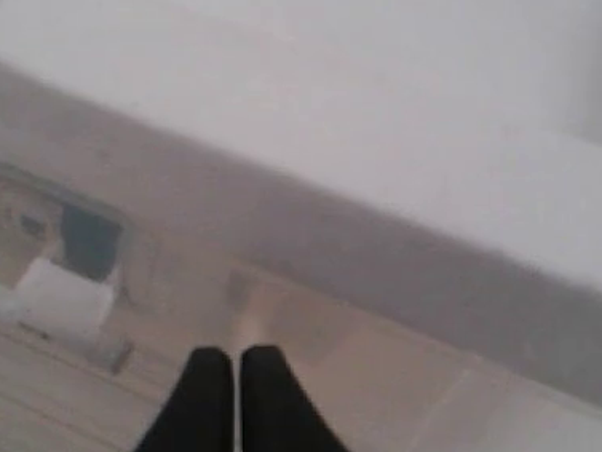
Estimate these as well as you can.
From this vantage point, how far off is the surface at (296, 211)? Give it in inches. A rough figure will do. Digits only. 3
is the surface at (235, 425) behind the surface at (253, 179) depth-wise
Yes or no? Yes
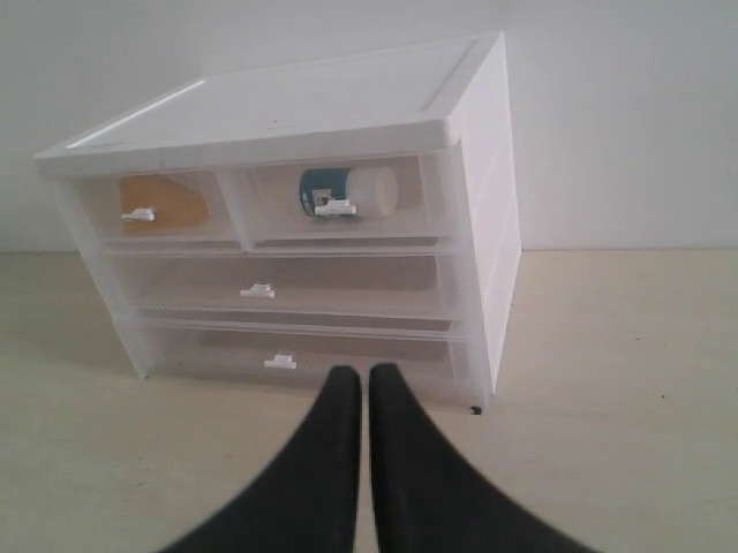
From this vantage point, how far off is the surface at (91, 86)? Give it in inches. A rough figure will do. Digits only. 29
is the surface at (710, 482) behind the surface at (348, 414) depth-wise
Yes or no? Yes
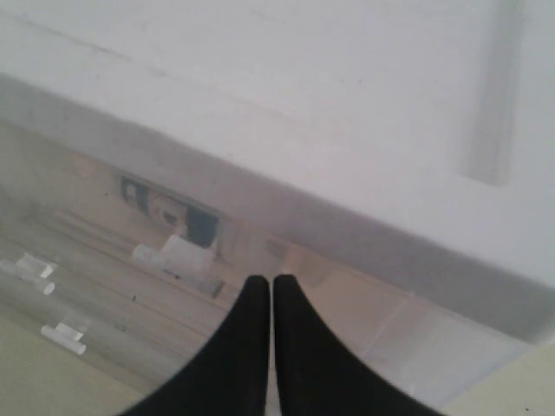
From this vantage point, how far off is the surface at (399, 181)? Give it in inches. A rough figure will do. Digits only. 3
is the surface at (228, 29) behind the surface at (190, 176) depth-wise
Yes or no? Yes
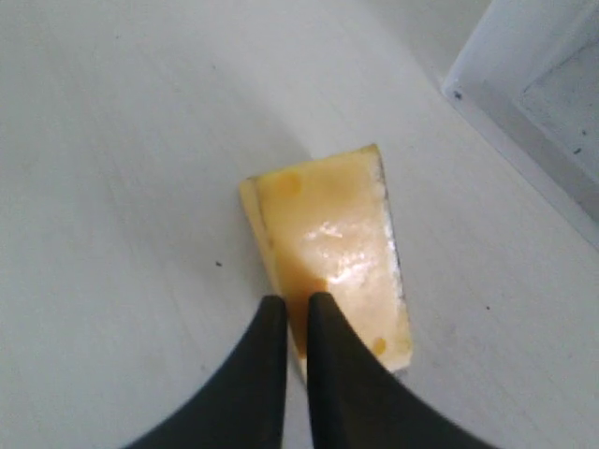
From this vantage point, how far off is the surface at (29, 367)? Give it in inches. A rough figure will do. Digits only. 5
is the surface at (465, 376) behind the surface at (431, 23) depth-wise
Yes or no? No
